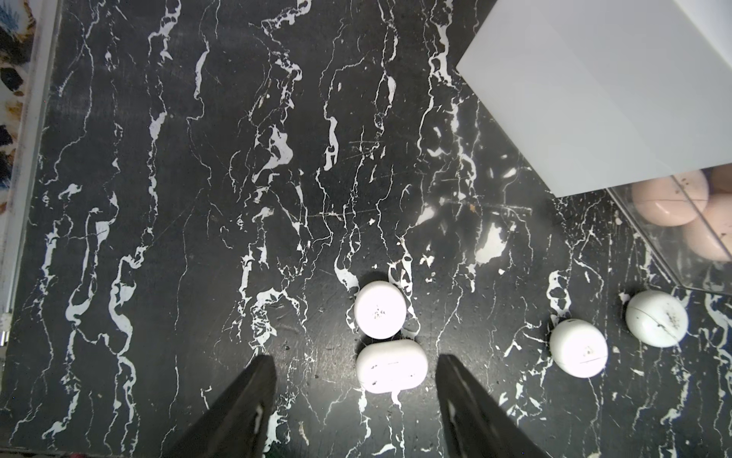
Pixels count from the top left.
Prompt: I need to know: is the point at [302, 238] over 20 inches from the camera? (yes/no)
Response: No

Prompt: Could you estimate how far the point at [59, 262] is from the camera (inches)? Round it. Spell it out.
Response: Ten inches

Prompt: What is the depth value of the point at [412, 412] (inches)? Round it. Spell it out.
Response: Ten inches

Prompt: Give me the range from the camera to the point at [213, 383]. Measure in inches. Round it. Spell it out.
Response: Ten inches

